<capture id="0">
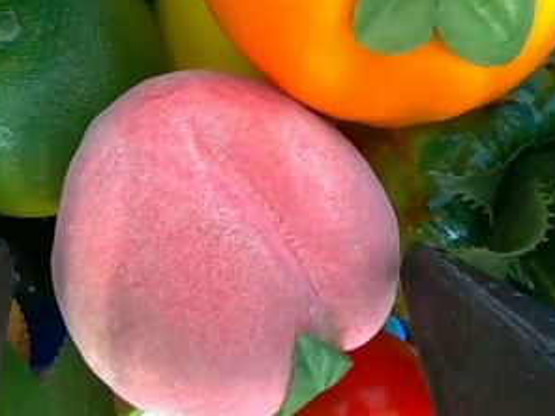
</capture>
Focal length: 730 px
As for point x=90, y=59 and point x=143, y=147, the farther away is point x=90, y=59.
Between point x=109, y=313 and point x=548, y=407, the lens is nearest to point x=548, y=407.
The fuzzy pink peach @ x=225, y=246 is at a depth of 0.14 metres.
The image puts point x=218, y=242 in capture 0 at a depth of 0.14 metres.
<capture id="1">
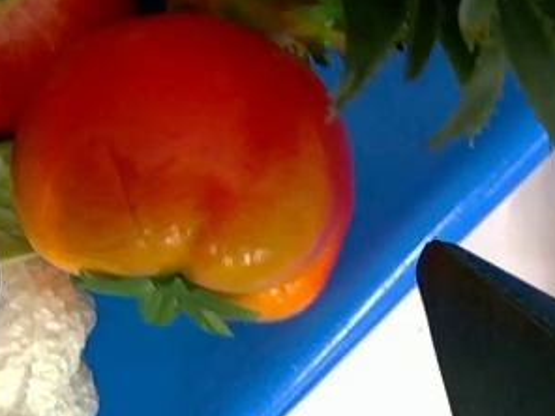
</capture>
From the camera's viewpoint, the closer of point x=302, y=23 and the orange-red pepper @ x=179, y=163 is the orange-red pepper @ x=179, y=163.
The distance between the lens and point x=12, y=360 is 0.18 metres.
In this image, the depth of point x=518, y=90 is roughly 0.18 metres.
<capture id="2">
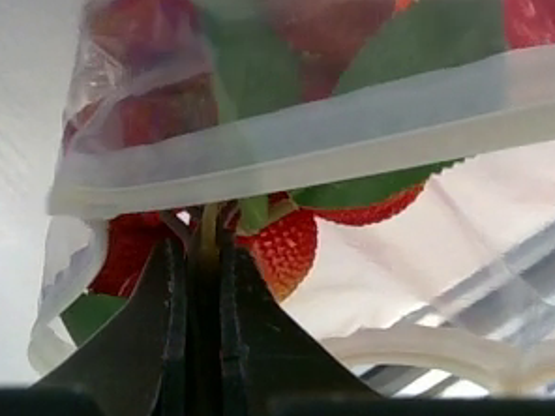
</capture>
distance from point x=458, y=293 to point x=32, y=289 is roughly 0.23 metres
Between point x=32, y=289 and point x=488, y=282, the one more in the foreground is point x=32, y=289.
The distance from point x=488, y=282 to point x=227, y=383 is 0.36 metres.
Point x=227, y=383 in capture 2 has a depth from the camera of 0.08 metres.
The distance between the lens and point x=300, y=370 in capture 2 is 0.09 metres.
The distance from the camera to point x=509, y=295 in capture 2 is 0.43 metres.
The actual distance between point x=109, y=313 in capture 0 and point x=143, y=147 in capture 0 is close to 0.03 metres.
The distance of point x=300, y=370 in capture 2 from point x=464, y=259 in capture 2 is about 0.34 metres.
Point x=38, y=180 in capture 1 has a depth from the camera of 0.15 metres.
